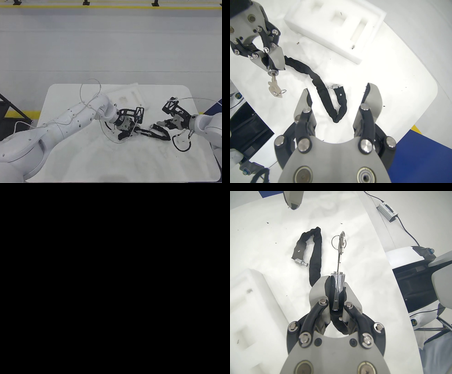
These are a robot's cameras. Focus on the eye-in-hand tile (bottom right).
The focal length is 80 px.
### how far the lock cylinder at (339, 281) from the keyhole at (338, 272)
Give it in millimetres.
13 millimeters

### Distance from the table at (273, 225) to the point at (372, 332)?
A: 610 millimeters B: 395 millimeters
B

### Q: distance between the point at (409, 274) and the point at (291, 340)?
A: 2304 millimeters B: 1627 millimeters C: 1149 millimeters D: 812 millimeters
D

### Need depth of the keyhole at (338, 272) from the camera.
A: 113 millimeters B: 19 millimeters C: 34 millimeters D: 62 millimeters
A

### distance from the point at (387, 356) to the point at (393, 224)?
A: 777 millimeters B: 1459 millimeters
B

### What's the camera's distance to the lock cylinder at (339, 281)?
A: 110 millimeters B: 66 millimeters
A

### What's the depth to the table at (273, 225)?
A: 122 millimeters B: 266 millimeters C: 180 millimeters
B

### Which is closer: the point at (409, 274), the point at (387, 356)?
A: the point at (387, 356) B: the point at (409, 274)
A

